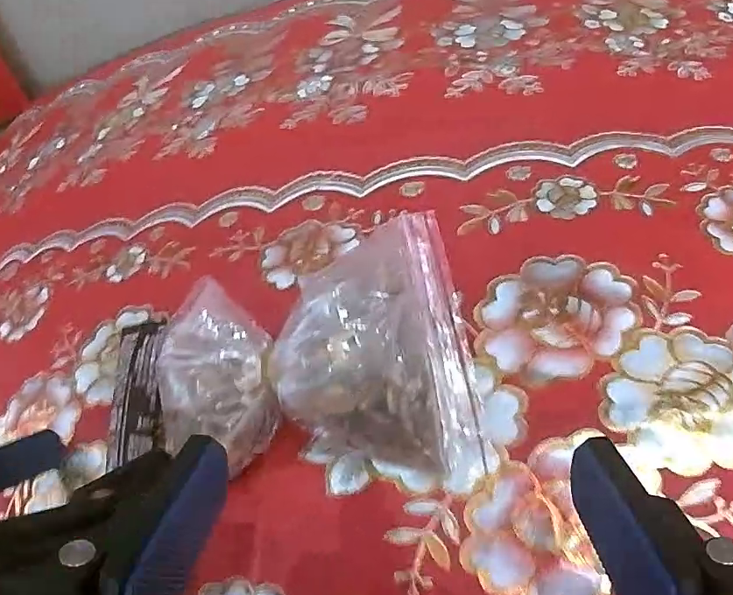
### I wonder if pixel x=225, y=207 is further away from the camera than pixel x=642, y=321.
yes

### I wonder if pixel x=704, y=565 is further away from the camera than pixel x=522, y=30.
no

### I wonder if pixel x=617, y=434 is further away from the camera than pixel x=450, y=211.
no

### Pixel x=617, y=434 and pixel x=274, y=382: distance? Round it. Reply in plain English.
Taking depth into account, pixel x=617, y=434 and pixel x=274, y=382 are 11 centimeters apart.

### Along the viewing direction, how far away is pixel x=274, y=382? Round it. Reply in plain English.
The camera sees pixel x=274, y=382 at a depth of 18 centimeters.

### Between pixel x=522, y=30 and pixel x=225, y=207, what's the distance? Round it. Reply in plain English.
Pixel x=522, y=30 and pixel x=225, y=207 are 23 centimeters apart.

